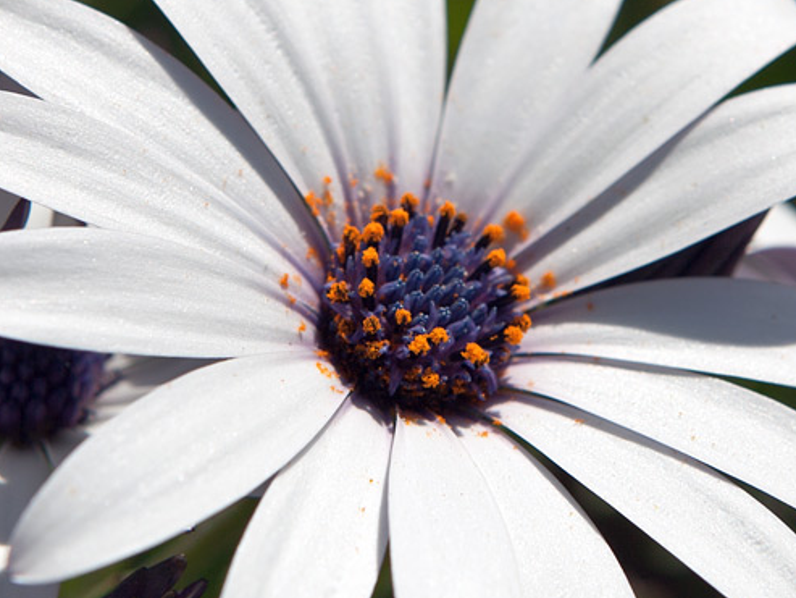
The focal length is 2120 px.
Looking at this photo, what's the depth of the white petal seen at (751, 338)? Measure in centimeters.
13.7 cm or so.

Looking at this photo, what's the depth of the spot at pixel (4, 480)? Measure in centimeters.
13.0 cm or so.

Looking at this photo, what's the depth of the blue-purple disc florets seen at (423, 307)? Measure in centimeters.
14.1 cm or so.

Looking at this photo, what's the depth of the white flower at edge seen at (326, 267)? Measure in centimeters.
14.1 cm or so.

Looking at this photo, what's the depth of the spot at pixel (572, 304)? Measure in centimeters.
14.5 cm or so.

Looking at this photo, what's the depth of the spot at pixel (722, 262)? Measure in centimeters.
14.1 cm or so.

